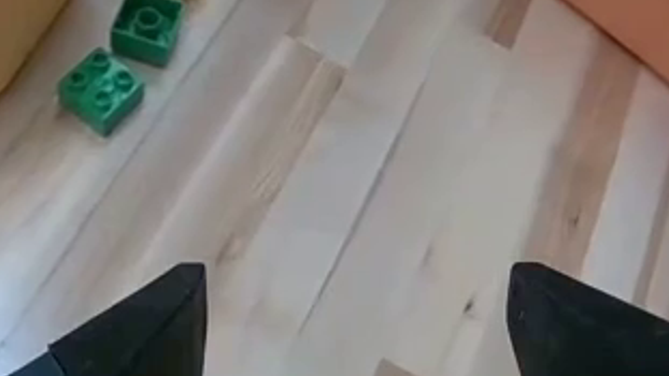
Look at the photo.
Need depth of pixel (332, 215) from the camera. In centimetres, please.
Roughly 38.5 centimetres from the viewpoint.
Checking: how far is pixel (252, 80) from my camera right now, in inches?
Roughly 15.8 inches.
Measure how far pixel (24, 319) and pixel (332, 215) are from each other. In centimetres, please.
Estimated: 16.5 centimetres.
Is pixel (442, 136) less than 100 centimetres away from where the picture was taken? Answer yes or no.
Yes.
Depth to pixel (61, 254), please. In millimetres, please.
333 millimetres or so.
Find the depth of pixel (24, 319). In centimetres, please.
Looks like 31.7 centimetres.
